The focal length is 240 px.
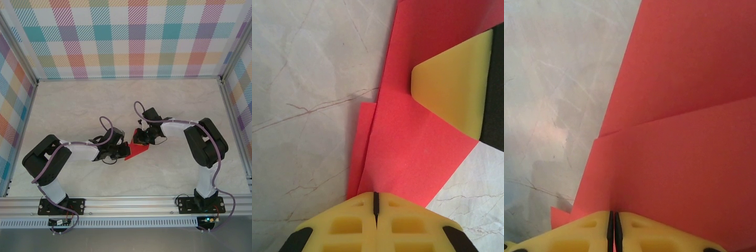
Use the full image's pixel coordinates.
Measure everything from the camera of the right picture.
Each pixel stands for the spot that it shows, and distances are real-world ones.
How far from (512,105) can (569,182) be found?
0.045 metres

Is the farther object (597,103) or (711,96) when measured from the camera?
(597,103)

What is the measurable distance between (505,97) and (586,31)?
0.060m

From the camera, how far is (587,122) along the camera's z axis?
88mm

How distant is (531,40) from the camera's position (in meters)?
0.091

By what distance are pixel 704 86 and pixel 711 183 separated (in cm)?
2.7

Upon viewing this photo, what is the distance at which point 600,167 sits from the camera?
90 millimetres

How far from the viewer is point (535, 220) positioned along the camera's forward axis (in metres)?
0.130

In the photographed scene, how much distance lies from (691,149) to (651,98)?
1.8cm

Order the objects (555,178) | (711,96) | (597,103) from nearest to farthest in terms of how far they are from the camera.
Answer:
(711,96) < (597,103) < (555,178)

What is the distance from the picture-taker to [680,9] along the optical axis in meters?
0.060

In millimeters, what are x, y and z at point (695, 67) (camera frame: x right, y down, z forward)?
(16, -15, 62)

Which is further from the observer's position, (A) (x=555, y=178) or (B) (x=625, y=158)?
(A) (x=555, y=178)

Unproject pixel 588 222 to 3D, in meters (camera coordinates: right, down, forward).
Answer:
(-0.013, 0.032, 0.078)

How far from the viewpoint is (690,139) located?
6.8cm

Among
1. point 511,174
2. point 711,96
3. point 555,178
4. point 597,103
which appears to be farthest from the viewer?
point 511,174

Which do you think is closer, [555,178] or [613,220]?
[613,220]

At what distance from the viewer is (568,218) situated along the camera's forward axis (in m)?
0.110

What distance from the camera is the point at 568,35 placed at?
0.267 ft

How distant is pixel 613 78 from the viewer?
77 mm

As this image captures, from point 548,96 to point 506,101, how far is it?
0.032 metres

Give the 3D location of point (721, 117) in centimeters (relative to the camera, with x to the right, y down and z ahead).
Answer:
(2.3, -0.2, 6.2)

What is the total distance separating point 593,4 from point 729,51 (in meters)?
0.042
